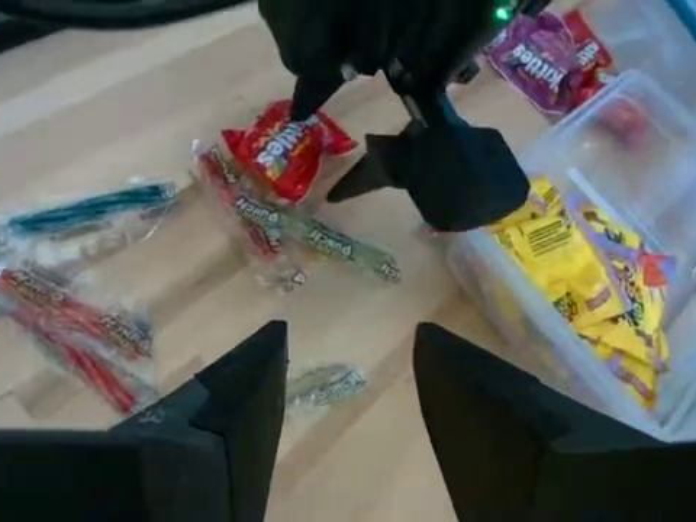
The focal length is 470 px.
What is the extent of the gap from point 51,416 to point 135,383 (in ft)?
0.136

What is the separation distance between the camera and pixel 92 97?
288 mm

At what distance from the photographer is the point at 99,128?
0.926 feet

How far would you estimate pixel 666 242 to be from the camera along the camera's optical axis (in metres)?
0.408

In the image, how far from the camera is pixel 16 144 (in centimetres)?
26.1

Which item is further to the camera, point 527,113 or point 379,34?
point 527,113

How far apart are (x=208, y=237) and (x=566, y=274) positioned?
219mm

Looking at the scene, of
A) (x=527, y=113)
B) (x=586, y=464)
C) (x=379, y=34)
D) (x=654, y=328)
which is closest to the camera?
(x=586, y=464)

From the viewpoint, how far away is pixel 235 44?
341 millimetres

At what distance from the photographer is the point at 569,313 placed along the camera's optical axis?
0.967 ft

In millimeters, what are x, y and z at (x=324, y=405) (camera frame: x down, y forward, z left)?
(82, 266, 14)

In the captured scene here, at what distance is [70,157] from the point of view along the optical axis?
269mm

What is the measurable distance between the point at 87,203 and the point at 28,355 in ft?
0.298

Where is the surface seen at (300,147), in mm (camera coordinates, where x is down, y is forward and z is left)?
(-73, 303, 31)

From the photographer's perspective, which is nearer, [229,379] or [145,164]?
[229,379]

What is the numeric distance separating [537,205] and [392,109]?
0.426 ft

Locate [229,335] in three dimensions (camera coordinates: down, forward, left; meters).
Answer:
(0.043, 0.263, 0.068)

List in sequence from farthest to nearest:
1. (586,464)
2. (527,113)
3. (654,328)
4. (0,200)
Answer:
(527,113) > (654,328) > (0,200) > (586,464)

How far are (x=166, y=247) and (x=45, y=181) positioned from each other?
3.12 inches

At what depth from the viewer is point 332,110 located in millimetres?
347

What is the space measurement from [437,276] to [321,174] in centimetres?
10.5

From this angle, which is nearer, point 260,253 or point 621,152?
point 260,253

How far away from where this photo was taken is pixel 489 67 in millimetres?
423
